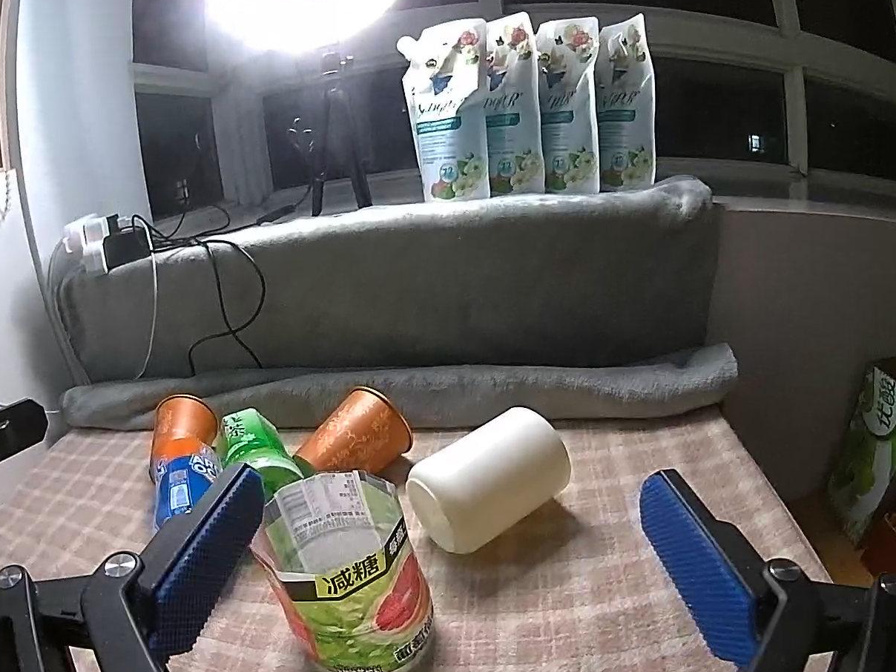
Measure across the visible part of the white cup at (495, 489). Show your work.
True span: about 6.8 cm
Endpoints: (463, 436), (515, 522)
Span in the image = sqrt((515 - 463)^2 + (522 - 436)^2) = 100 px
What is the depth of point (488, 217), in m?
0.411
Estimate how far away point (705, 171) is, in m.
1.044
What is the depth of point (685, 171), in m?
1.057
